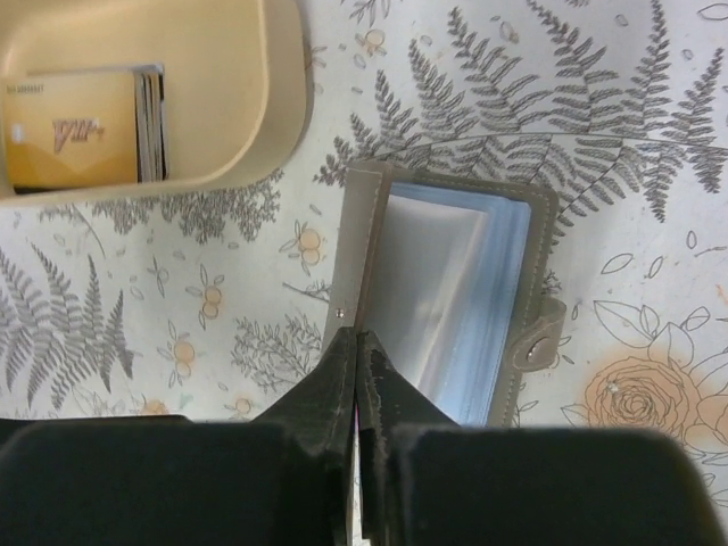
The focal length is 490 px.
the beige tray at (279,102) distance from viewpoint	18.8 cm
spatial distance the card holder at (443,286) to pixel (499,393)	5.3 cm
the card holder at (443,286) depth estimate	18.9 cm
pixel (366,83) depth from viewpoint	21.0 cm
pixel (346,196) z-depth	21.3 cm
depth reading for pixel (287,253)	23.2 cm
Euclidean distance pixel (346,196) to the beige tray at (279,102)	4.7 cm
